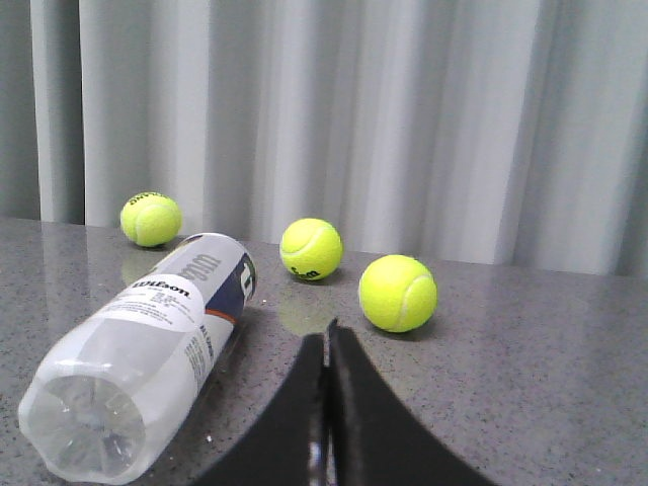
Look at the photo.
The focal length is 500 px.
Q: will need to grip the ball near x=397, y=289, how wide is it
A: 0.065 meters
